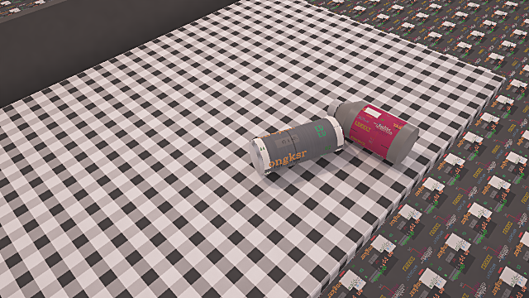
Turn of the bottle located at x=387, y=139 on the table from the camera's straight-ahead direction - 44 degrees
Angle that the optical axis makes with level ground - 46 degrees
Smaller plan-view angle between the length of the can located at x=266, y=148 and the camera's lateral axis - 22 degrees
